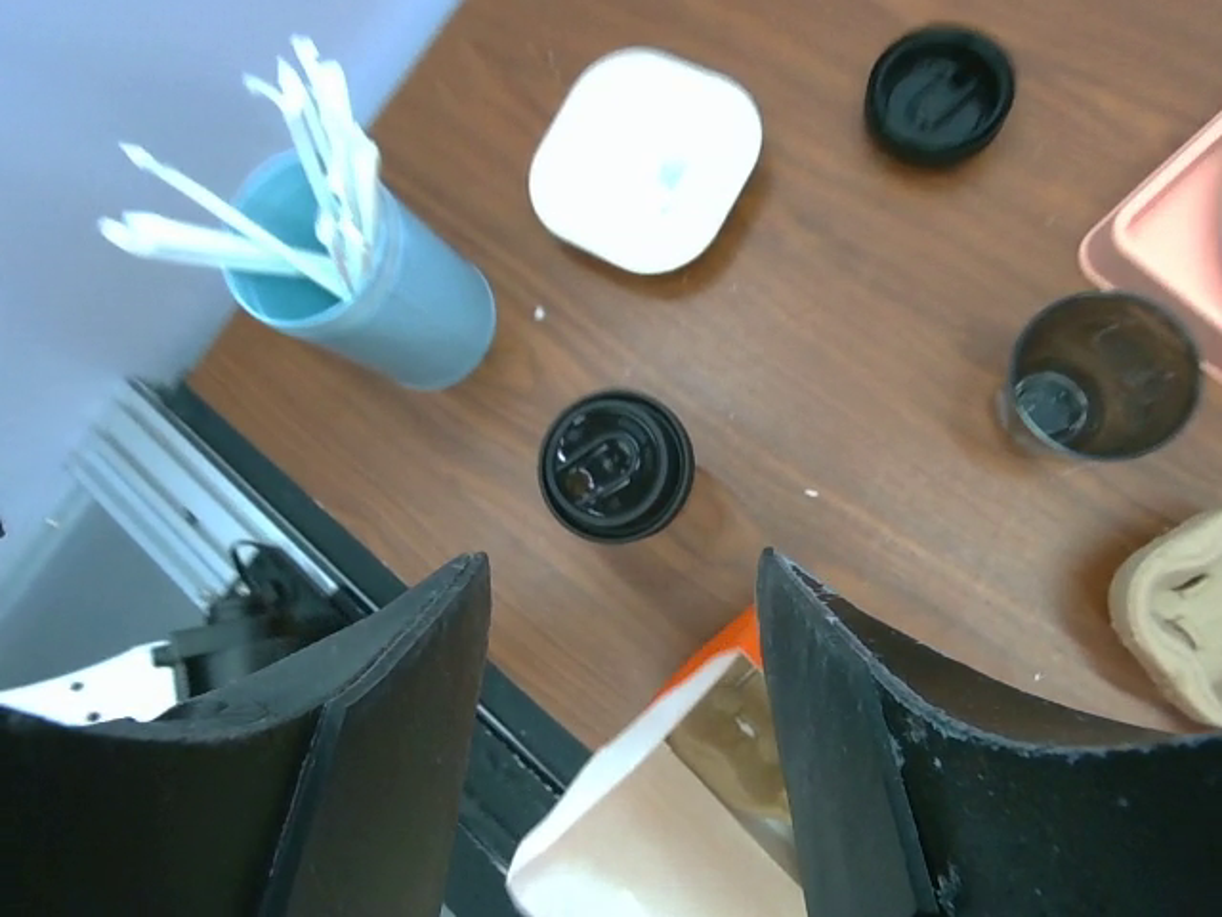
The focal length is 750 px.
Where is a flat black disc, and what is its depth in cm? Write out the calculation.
Location: (942, 92)
Edges: (865, 97), (1012, 97)
Size in pixels = 1012 - 865 = 147 px
Actual size ≈ 8.9 cm
Distance = focal length · actual size / size in pixels = 750 · 8.9 / 147 = 45.4 cm
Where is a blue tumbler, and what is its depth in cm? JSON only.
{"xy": [373, 287], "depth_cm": 41.6}
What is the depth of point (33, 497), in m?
0.621
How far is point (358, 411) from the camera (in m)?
0.577
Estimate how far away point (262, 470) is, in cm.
59.3
